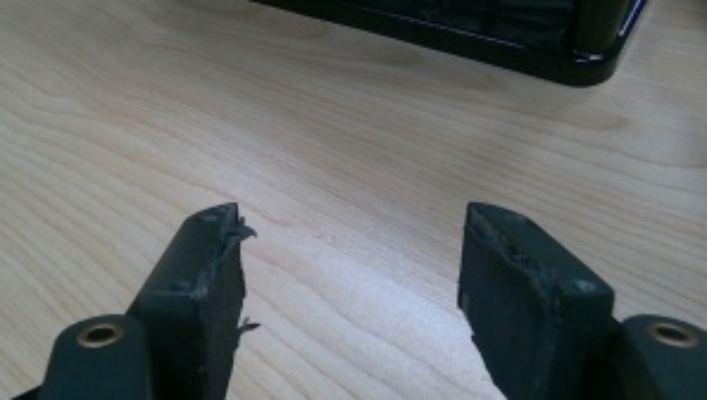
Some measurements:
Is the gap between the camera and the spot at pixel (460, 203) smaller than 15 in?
yes
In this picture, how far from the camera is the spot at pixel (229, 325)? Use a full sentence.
The spot at pixel (229, 325) appears at a camera distance of 3.4 in.
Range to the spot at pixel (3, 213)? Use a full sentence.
The camera sees the spot at pixel (3, 213) at a depth of 8.9 in.
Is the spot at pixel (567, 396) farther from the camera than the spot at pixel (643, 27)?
no
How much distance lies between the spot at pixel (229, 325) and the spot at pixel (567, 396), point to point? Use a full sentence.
The estimated distance from the spot at pixel (567, 396) to the spot at pixel (229, 325) is 2.1 in.
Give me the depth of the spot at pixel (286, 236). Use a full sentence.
Seen from the camera, the spot at pixel (286, 236) lies at a depth of 7.7 in.
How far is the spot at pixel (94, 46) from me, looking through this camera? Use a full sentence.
In camera coordinates, the spot at pixel (94, 46) has a depth of 11.0 in.
